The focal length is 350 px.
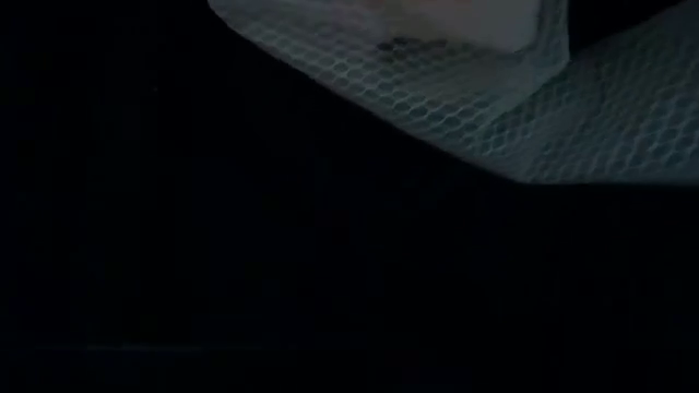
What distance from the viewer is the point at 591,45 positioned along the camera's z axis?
10.6cm

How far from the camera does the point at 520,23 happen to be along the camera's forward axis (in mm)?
112

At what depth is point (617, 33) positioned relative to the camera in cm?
10.7
